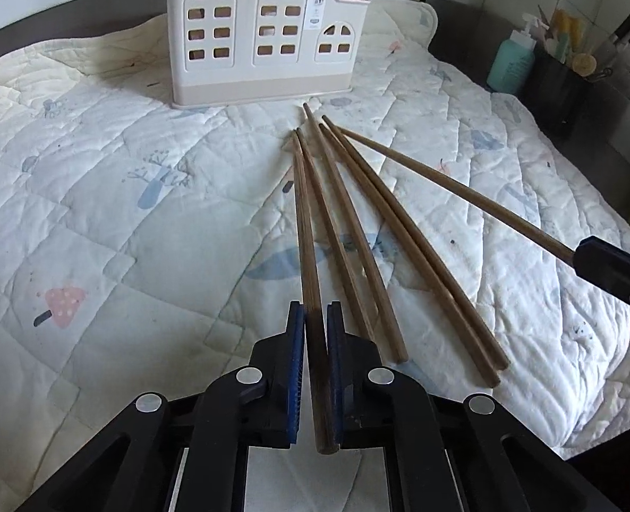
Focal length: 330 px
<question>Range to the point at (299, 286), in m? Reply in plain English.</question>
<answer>The camera is separated from the point at (299, 286) by 0.175 m.</answer>
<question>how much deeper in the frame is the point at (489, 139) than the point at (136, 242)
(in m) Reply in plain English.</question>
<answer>The front-to-back separation from the point at (136, 242) back to the point at (489, 139) is 0.131 m.</answer>
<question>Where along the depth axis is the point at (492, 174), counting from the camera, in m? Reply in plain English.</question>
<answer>The depth of the point at (492, 174) is 0.266 m.</answer>
